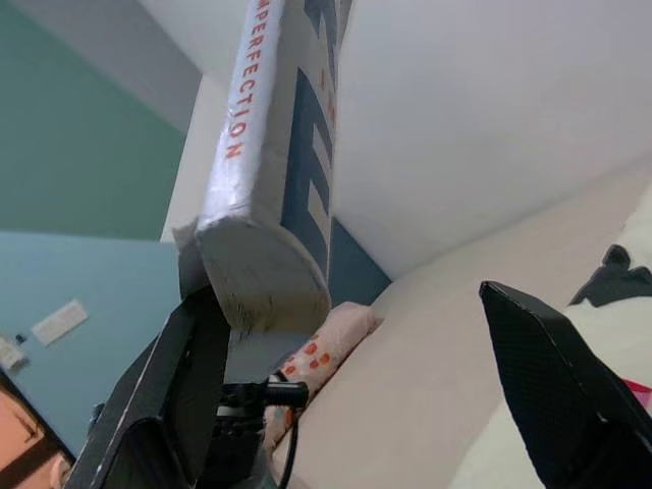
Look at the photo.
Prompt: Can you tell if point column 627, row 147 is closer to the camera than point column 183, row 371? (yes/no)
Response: no

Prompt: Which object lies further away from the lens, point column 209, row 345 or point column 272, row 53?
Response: point column 272, row 53

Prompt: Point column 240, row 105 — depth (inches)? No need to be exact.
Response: 4in

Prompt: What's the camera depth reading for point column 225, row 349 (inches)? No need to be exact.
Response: 3in

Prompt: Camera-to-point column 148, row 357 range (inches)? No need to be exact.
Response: 3in

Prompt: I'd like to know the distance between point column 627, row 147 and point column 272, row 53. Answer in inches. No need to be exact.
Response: 39in

